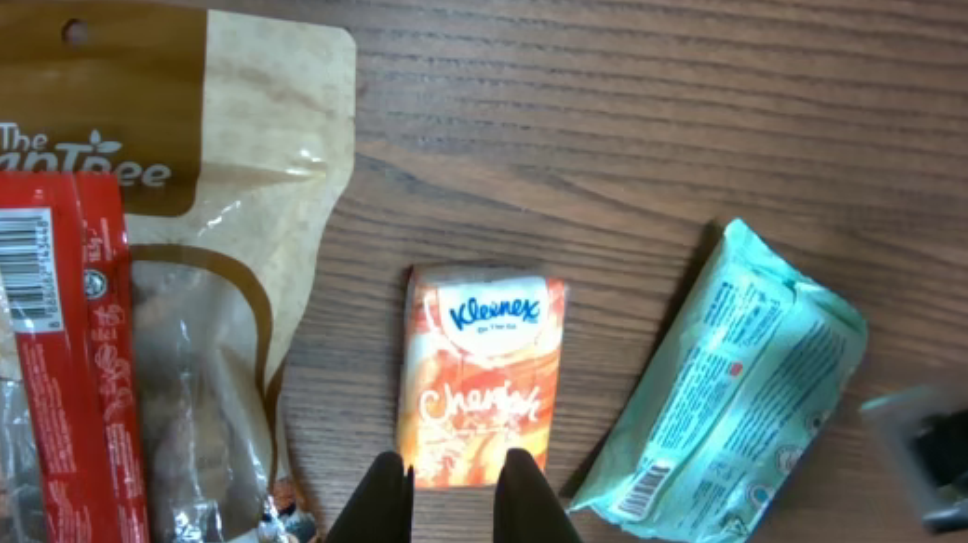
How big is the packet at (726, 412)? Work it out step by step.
True span ≈ 12.1 cm
Edges: (656, 538), (803, 275)
Span in pixels = √((803 − 656)² + (538 − 275)²) = 301 px
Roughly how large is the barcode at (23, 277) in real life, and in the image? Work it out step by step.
True span ≈ 3.1 cm
Edges: (16, 211), (30, 331)
Span in pixels = √((30 − 16)² + (331 − 211)²) = 121 px
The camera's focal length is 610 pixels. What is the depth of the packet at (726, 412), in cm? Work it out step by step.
Distance = focal length × true span ÷ span in pixels = 610 × 12.1 ÷ 301 = 24.5 cm
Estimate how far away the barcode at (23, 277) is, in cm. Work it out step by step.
Distance = focal length × true span ÷ span in pixels = 610 × 3.1 ÷ 121 = 15.6 cm
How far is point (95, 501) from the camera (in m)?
0.171
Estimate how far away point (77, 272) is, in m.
0.158
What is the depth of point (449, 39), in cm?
20.0
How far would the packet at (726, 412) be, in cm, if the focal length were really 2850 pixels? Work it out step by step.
Distance = focal length × true span ÷ span in pixels = 2850 × 12.1 ÷ 301 = 114.6 cm
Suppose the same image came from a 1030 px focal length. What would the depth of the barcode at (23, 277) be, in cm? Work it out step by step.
Distance = focal length × true span ÷ span in pixels = 1030 × 3.1 ÷ 121 = 26.4 cm
